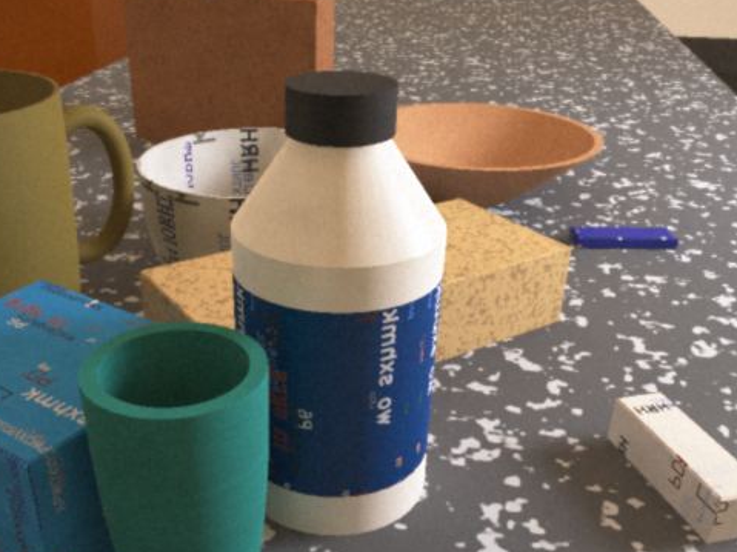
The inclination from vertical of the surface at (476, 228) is 90°.
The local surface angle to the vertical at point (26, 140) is 0°.
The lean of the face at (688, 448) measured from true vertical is 90°.
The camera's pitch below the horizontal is 25°.
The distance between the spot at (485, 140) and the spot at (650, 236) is 15.1 centimetres.
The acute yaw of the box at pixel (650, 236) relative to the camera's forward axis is 87°.
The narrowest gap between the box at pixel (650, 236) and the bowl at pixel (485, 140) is 3.1 centimetres.
